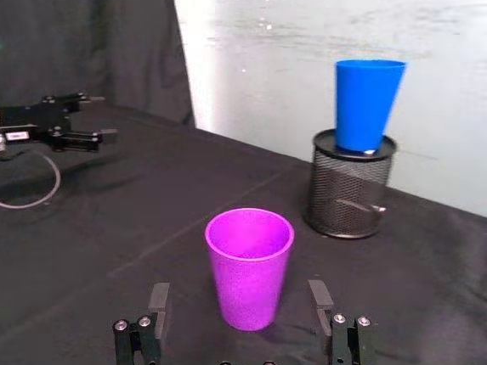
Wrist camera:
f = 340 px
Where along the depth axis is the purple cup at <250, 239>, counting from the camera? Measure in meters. 0.283 m
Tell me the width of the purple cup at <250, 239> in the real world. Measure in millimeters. 54 mm
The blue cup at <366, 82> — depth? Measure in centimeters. 29.8 cm
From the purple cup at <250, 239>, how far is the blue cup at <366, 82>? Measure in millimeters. 175 mm
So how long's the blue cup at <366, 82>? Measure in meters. 0.093 m
